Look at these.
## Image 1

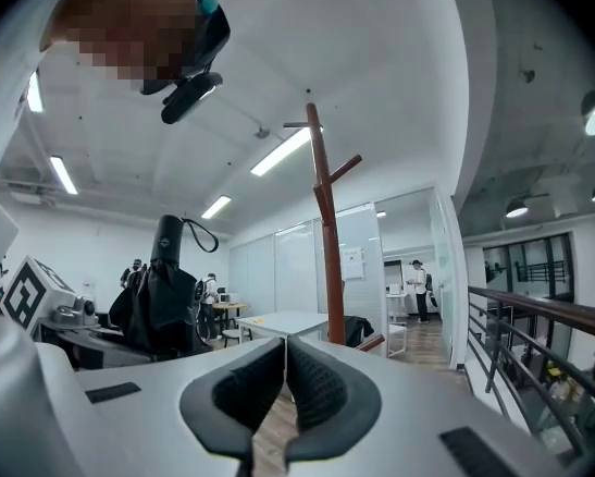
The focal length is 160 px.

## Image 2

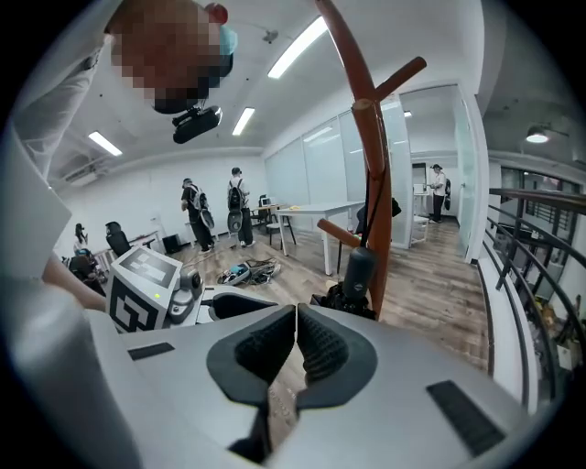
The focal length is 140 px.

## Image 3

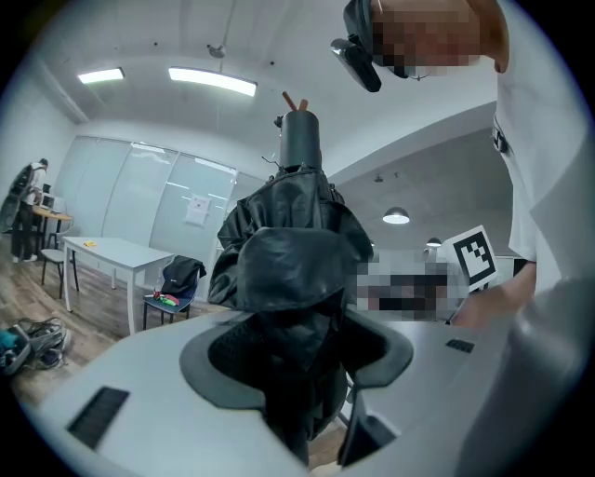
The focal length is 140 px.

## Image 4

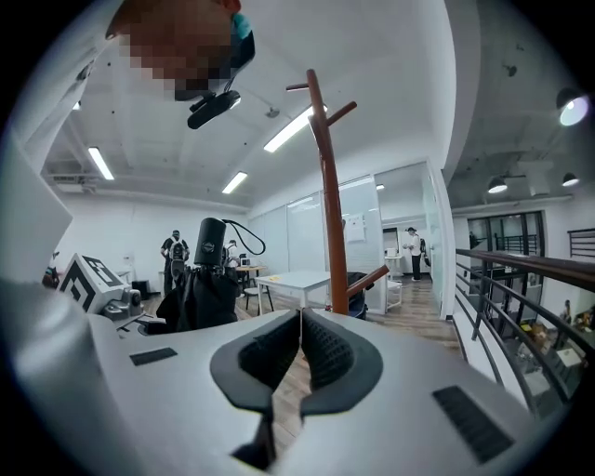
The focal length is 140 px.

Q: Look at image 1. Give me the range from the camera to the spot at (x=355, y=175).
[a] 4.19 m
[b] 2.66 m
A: [b] 2.66 m
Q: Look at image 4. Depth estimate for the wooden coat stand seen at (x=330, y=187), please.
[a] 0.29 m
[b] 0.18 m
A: [a] 0.29 m
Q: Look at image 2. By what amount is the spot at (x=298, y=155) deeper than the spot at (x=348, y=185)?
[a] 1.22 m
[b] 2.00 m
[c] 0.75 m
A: [c] 0.75 m
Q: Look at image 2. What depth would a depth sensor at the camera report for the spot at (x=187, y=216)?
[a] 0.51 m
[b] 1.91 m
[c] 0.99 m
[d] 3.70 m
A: [d] 3.70 m
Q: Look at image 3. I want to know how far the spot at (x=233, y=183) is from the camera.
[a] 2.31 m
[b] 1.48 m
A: [a] 2.31 m
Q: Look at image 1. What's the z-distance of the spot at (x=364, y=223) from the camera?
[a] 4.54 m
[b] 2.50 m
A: [b] 2.50 m
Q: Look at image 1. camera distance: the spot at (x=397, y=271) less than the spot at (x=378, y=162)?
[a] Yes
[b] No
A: [b] No
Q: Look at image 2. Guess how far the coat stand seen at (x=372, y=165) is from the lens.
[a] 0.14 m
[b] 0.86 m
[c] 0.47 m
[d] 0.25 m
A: [a] 0.14 m
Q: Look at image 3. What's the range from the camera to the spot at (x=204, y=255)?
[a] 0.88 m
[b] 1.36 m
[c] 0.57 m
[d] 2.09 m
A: [d] 2.09 m
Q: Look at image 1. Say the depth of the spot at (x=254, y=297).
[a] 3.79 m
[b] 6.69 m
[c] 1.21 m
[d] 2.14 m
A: [a] 3.79 m
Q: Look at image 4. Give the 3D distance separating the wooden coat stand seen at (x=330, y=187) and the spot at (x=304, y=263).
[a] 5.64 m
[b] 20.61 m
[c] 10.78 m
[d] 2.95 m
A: [d] 2.95 m
